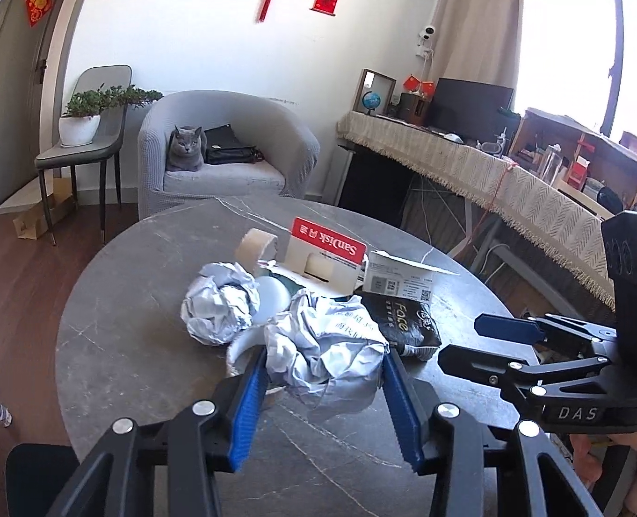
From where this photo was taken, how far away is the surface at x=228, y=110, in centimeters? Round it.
131 cm
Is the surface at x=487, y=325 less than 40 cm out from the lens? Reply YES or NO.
YES
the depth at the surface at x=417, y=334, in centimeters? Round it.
21 cm
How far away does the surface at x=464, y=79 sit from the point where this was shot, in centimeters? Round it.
130 cm
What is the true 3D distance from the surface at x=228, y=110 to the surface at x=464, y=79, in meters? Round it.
1.35 m
